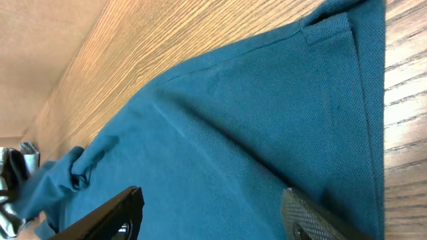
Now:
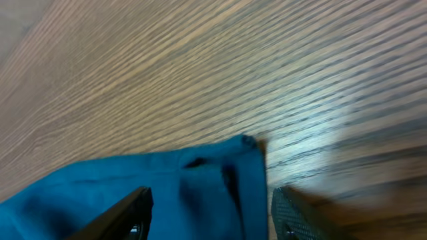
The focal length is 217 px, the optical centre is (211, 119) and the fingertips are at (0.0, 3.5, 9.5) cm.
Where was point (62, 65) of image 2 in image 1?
[153, 6]
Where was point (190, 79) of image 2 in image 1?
out of view
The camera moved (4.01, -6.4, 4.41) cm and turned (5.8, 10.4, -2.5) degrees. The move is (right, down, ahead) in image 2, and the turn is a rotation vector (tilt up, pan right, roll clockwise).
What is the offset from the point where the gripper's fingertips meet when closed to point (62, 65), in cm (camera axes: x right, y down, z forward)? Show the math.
Same point in image 1: (153, 6)
Lens distortion: small
With the camera's turn undone = (153, 6) rotated by (-5.8, -10.4, 2.5) degrees = (117, 23)
Parallax in x = 117 − 62 = 55 px
Pixels from centre = 117 − 211 = -94 px
Depth = (focal length × move right − pixels from centre × move ahead) ÷ parallax = (217 × 4.01 − (-94) × 4.41) ÷ 55 = (870.17 − (-414.54)) ÷ 55 = 1284.71 ÷ 55 = 23.4 cm
Right of the camera ≈ -16.3 cm
Down from the camera ≈ -5.8 cm
Offset = (right, down, depth) − fingertips = (-16.3, -5.8, 23.4) − (0.0, 3.5, 9.5) = (-16.3, -9.3, 13.9) cm
Between the fingers? no
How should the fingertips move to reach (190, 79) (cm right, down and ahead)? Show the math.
Same point in image 1: out of view, so can't triangulate
Depth ≈ 13.6 cm
Right of the camera = (x − centre x) × depth ÷ focal length = (190 − 211) × 13.6 ÷ 217 = -1.3 cm
Down from the camera = (y − centre y) × depth ÷ focal length = (79 − 119) × 13.6 ÷ 217 = -2.5 cm
Offset = (right, down, depth) − fingertips = (-1.3, -2.5, 13.6) − (0.0, 3.5, 9.5) = (-1.3, -6.0, 4.1) cm
Between the fingers? no
